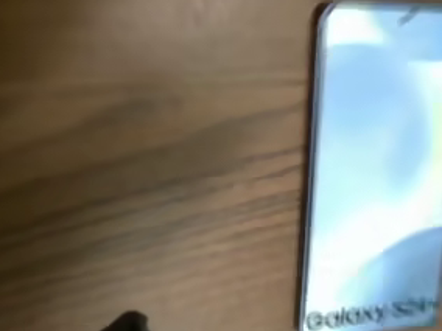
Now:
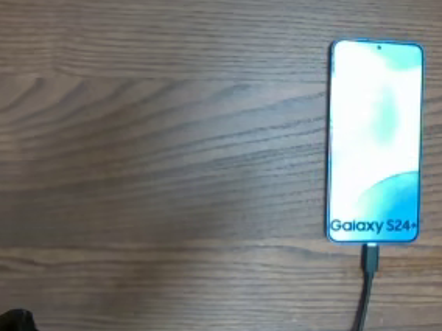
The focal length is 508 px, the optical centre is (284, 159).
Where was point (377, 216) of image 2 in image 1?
[379, 299]
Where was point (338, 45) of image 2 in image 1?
[332, 17]
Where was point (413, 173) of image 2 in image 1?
[439, 229]
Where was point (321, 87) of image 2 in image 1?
[296, 94]
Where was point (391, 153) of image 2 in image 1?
[411, 201]
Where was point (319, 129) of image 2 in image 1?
[291, 169]
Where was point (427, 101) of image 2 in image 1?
out of view
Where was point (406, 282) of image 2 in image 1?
out of view
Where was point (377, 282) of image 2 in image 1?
out of view
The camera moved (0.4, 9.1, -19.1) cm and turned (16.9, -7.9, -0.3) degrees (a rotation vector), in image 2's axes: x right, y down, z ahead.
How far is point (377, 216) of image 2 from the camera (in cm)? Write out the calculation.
Match in image 1: (379, 299)
Lens distortion: small
Corrected for the turn = (379, 299) rotated by (-16.9, 7.9, 0.3) degrees = (473, 491)
Parallax in y = 491 - 216 = 275 px
Pixels from centre = 491 - 159 = 332 px
Depth = (focal length · move down - pixels from centre · move ahead) / parallax = (508 · 9.1 - 332 · (-19.1)) / 275 = (4622.8 - (-6341.2)) / 275 = 10964 / 275 = 39.9 cm
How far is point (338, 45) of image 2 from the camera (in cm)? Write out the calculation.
Match in image 1: (332, 17)
Lens distortion: small
Corrected for the turn = (332, 17) rotated by (-16.9, 7.9, 0.3) degrees = (402, 170)
Parallax in y = 170 - 45 = 125 px
Pixels from centre = 170 - 159 = 11 px
Depth = (focal length · move down - pixels from centre · move ahead) / parallax = (508 · 9.1 - 11 · (-19.1)) / 125 = (4622.8 - (-210.1)) / 125 = 4832.9 / 125 = 38.7 cm
